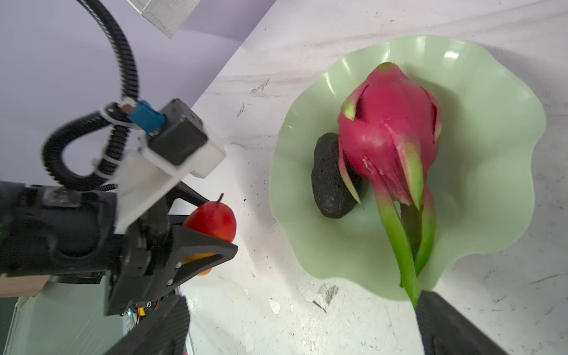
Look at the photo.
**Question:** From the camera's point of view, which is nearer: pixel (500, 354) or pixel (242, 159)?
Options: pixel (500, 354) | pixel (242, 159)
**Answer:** pixel (500, 354)

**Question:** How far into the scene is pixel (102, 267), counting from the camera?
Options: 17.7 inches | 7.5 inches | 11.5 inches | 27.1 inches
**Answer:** 7.5 inches

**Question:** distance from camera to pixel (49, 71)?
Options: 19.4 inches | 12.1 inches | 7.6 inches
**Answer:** 19.4 inches

